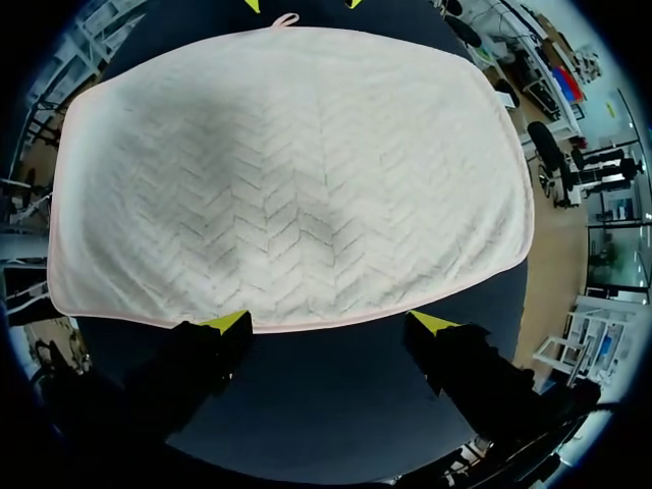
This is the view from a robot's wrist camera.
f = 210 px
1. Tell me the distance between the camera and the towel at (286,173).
approximately 167 mm
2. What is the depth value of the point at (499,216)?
approximately 213 mm
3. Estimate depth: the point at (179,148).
approximately 149 mm
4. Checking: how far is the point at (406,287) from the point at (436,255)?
approximately 44 mm
